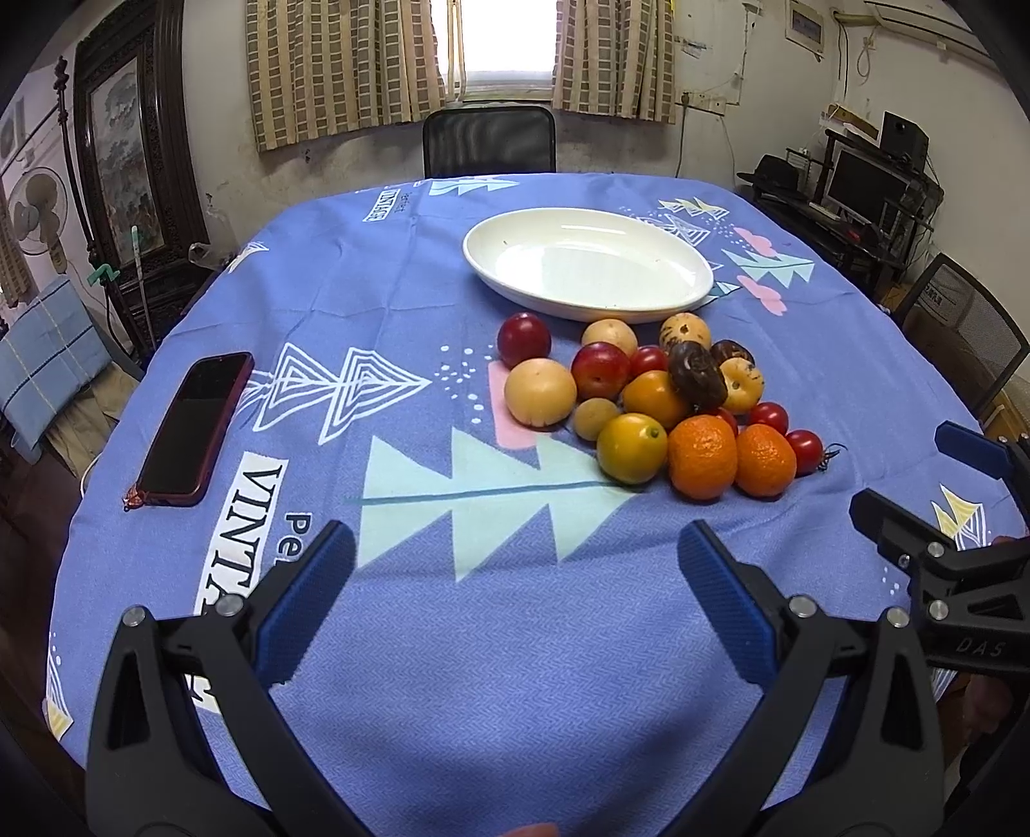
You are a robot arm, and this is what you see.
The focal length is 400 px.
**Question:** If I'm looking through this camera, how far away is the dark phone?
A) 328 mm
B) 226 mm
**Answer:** B) 226 mm

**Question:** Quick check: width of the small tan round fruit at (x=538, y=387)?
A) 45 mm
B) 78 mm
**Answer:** A) 45 mm

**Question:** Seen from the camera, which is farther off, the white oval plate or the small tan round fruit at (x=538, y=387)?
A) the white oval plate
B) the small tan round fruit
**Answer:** A) the white oval plate

